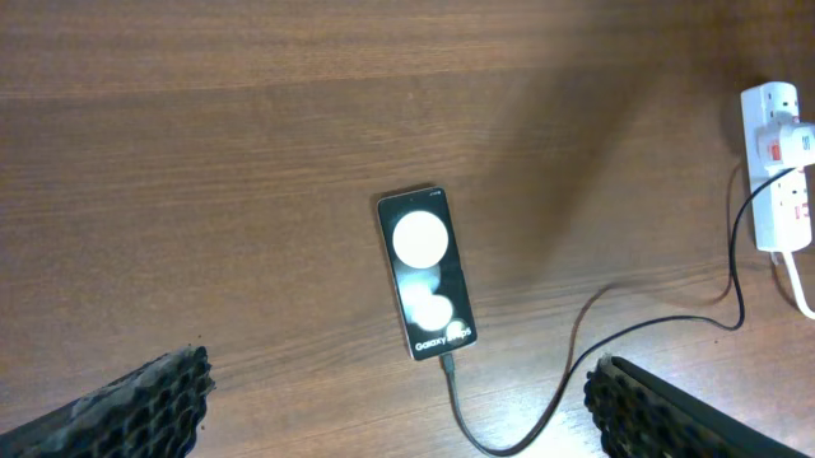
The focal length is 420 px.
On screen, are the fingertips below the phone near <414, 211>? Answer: yes
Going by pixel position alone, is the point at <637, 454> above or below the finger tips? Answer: below
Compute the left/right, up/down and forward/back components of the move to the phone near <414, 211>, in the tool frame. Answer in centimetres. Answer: right: 0.6, down: 9.2, forward: 30.5
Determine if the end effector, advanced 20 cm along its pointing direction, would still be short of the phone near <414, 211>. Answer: yes
